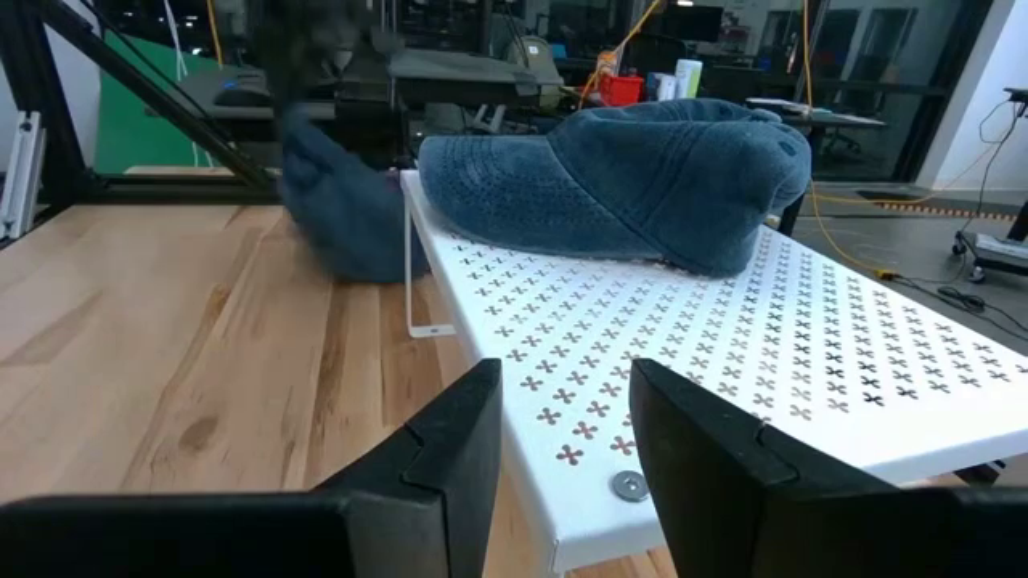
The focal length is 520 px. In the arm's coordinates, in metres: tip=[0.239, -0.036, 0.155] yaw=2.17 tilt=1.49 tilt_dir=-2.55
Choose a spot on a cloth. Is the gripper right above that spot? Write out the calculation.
Cloth: pixel (341, 198)
Where the gripper would land: (559, 481)
Offset right in the picture ≈ -0.168 m
Offset up in the picture ≈ 0.363 m
Picture right, in the arm's axes = (cos(yaw), sin(yaw)) = (cos(2.17), sin(2.17)) = (-0.564, 0.826)
Picture up, in the arm's axes = (-sin(yaw), cos(yaw)) = (-0.826, -0.564)
Move = offset right × picture right + offset up × picture up = -0.168 × (-0.564, 0.826) + 0.363 × (-0.826, -0.564) = (-0.205, -0.343) m
New position = tip + move = (0.239, -0.036) + (-0.205, -0.343) = (0.034, -0.379) m
Length of the move = √((-0.205)² + (-0.343)²) = 0.400 m
Lined up (within 0.02 m)? 0.400 ≥ 0.02, so no
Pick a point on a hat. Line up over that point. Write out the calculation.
Hat: pixel (654, 179)
Where the gripper would land: (559, 481)
Offset right in the picture ≈ 0.053 m
Offset up in the picture ≈ 0.160 m
Picture right, in the arm's axes = (cos(yaw), sin(yaw)) = (cos(2.17), sin(2.17)) = (-0.564, 0.826)
Picture up, in the arm's axes = (-sin(yaw), cos(yaw)) = (-0.826, -0.564)
Move = offset right × picture right + offset up × picture up = 0.053 × (-0.564, 0.826) + 0.160 × (-0.826, -0.564) = (-0.162, -0.046) m
New position = tip + move = (0.239, -0.036) + (-0.162, -0.046) = (0.077, -0.082) m
Length of the move = √((-0.162)² + (-0.046)²) = 0.168 m
Lined up to begin with (within 0.02 m)? 0.168 ≥ 0.02, so no
